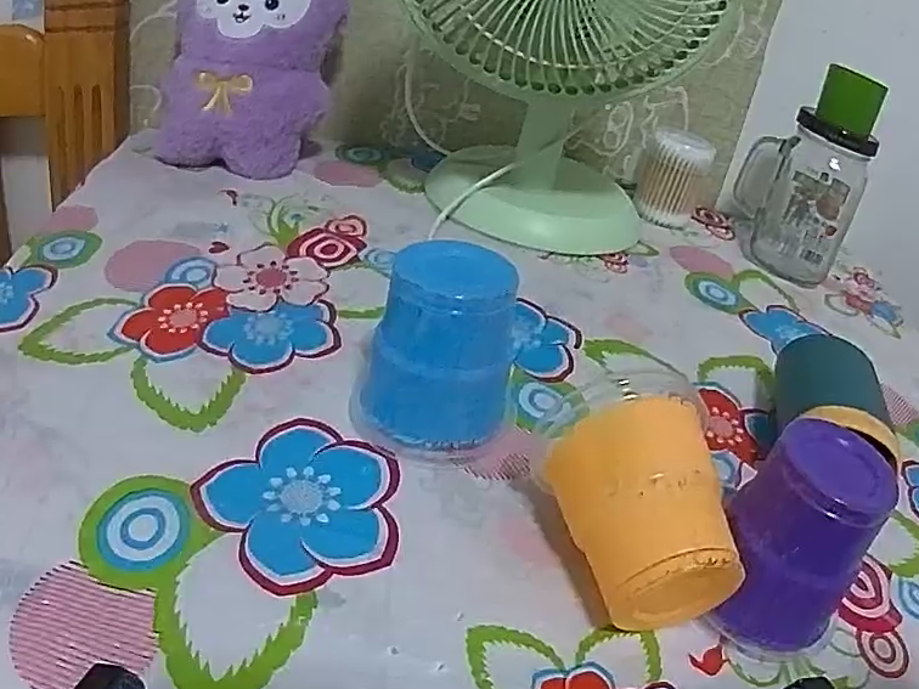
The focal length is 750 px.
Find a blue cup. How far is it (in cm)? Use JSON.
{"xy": [443, 348], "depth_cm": 30.5}
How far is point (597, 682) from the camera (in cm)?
26.4
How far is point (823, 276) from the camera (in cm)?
57.5
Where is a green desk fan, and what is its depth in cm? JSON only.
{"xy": [562, 11], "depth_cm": 37.9}
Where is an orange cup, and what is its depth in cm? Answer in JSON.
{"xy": [643, 506], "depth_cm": 26.2}
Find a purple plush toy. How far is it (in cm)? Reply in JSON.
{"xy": [252, 47], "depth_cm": 48.3}
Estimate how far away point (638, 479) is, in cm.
26.6
